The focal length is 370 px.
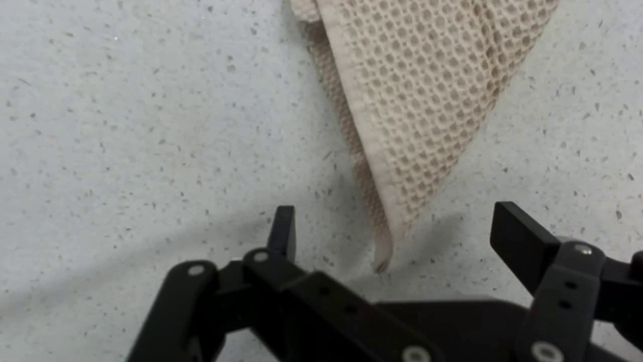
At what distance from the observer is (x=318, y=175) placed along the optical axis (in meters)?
0.182

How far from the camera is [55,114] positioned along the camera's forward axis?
0.179m

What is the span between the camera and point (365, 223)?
0.188 metres

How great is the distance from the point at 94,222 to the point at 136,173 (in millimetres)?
38

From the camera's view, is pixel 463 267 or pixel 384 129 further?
pixel 463 267

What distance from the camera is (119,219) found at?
192 millimetres

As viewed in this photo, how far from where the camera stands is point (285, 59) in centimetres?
16.8

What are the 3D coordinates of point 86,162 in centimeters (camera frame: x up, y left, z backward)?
(0.7, 12.0, -18.5)

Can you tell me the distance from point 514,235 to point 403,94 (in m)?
0.072

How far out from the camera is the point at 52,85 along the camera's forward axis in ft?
0.575

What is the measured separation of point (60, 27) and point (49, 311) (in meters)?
0.155

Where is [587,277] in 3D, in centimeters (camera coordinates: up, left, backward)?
(-2.5, -6.7, -9.3)

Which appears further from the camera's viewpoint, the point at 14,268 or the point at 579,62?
the point at 14,268

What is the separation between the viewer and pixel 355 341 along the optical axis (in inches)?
2.86

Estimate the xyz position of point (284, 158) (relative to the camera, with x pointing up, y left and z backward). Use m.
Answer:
(0.009, 0.020, -0.181)

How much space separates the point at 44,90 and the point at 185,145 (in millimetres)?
71

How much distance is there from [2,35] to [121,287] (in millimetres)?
136

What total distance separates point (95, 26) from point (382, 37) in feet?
0.427

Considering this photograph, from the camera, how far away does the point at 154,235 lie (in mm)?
194

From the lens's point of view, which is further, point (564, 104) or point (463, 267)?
point (463, 267)

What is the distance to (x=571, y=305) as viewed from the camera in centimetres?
8.1
